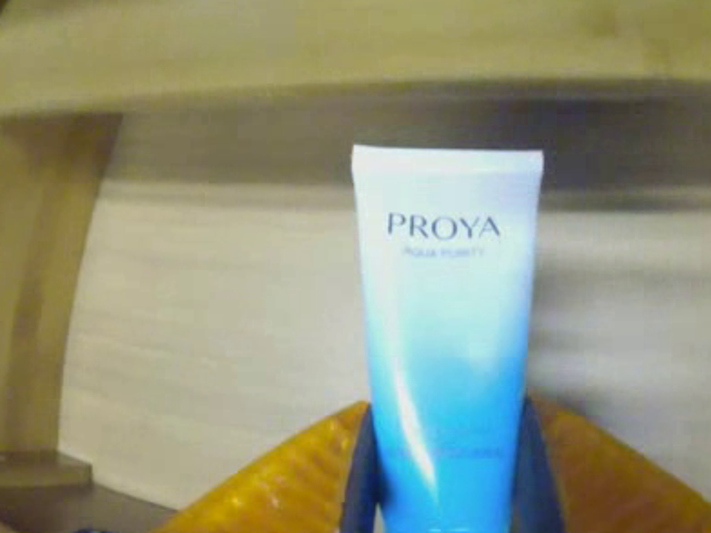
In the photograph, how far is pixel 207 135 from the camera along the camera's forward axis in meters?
0.33

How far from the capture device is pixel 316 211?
293mm

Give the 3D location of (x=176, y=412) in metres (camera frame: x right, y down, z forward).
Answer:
(-0.095, 0.089, 0.288)

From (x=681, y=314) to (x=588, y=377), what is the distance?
0.05 metres

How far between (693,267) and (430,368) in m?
0.17

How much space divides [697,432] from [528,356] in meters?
0.09

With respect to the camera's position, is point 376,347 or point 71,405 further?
point 71,405

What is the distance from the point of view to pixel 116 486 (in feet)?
0.95

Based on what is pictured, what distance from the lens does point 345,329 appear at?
27.3 centimetres

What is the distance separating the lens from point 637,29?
146mm

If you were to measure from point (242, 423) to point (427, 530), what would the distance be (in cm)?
17.1

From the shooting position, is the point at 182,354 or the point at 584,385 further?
the point at 182,354

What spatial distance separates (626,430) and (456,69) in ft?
0.60

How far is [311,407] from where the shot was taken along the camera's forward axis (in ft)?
0.88

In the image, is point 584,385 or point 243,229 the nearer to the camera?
point 584,385

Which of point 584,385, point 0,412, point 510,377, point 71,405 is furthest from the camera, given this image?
point 71,405

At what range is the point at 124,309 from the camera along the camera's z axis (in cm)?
31.3

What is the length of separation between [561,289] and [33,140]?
283mm

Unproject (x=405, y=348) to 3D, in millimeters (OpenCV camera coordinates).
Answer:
(10, 20, 120)

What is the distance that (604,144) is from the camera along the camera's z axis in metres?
0.26

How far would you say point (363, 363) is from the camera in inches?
10.48

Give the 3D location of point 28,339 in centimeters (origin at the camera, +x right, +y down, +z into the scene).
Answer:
(-18.6, 5.4, 28.9)

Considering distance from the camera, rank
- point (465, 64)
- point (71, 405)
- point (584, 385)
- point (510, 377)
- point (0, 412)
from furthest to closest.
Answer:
point (71, 405), point (0, 412), point (584, 385), point (465, 64), point (510, 377)
